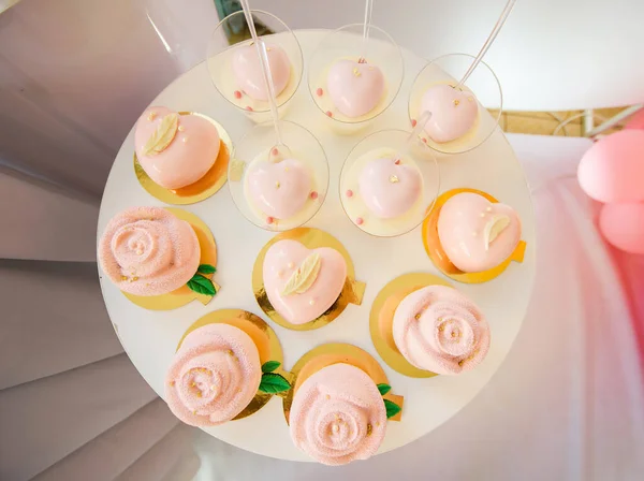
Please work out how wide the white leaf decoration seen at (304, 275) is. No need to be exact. 15mm.
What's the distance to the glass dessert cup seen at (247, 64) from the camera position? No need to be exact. 402mm.
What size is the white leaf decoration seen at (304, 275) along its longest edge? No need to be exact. 35mm.
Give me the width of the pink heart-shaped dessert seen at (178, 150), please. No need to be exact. 64mm.
